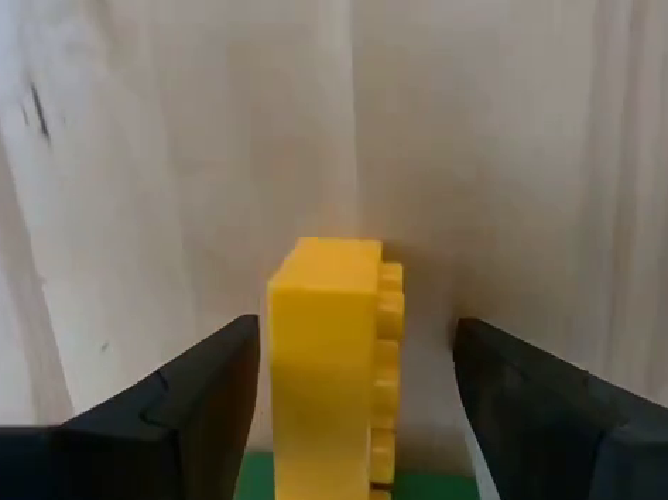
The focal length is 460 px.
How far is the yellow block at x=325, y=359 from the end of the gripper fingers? Close to 2.9 cm.
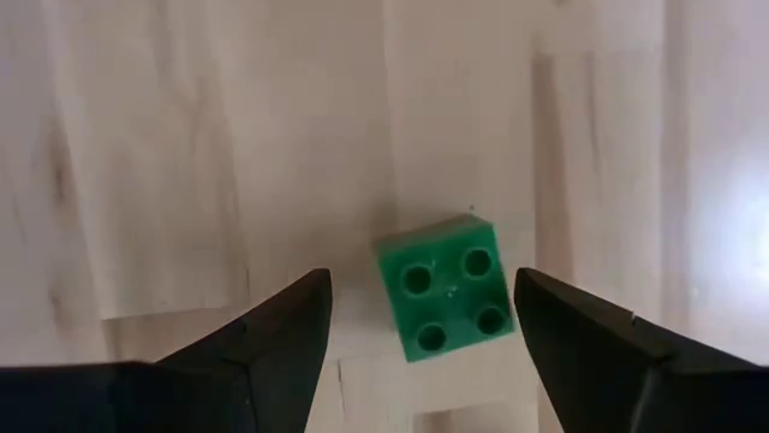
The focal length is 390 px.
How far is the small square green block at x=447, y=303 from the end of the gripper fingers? Close to 0.9 cm.
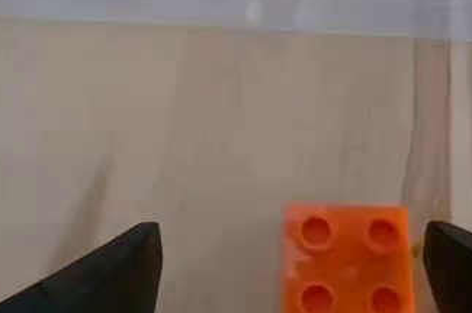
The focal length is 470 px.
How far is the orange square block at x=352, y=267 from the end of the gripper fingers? Close to 1.4 cm.
